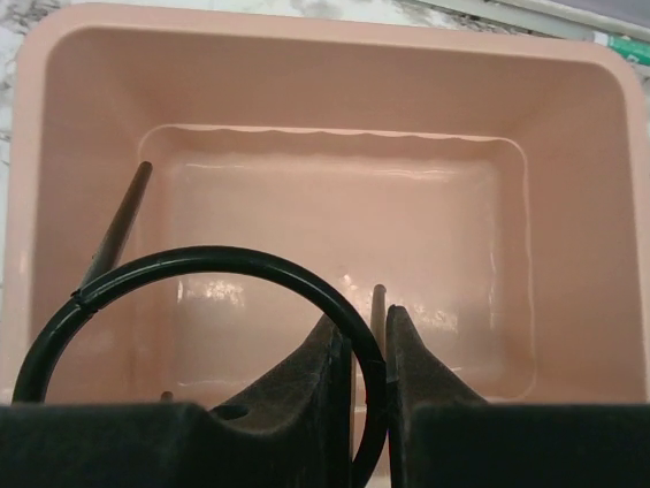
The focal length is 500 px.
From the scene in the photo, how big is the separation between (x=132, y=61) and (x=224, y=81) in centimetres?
4.3

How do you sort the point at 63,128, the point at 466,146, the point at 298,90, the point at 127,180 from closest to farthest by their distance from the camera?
the point at 63,128
the point at 298,90
the point at 127,180
the point at 466,146

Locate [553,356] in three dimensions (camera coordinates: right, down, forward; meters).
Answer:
(0.144, 0.071, 0.298)

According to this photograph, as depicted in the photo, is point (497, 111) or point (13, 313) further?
point (497, 111)

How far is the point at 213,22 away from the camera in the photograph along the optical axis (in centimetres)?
22.7

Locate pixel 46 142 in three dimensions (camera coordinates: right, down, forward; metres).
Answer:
(-0.115, -0.042, 0.224)

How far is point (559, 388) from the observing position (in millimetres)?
289

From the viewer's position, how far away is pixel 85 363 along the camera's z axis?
255 mm

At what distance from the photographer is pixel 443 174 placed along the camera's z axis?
36.7cm

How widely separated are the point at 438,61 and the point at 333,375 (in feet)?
0.650

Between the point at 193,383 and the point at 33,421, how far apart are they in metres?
0.328

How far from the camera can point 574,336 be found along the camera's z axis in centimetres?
27.7

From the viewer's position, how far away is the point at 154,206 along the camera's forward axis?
1.159 feet

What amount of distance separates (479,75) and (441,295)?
6.53 inches

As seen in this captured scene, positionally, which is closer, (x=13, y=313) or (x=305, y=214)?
(x=13, y=313)

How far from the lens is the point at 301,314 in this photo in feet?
1.160

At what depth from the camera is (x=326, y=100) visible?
0.286 m

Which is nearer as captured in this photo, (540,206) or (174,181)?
(540,206)

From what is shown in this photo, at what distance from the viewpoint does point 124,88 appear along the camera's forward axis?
0.268 metres

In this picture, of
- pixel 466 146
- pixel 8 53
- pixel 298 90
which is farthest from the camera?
pixel 8 53

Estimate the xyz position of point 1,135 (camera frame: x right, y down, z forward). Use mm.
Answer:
(-214, -73, 363)

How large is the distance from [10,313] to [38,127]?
7.6 centimetres

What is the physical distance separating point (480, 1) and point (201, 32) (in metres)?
0.270
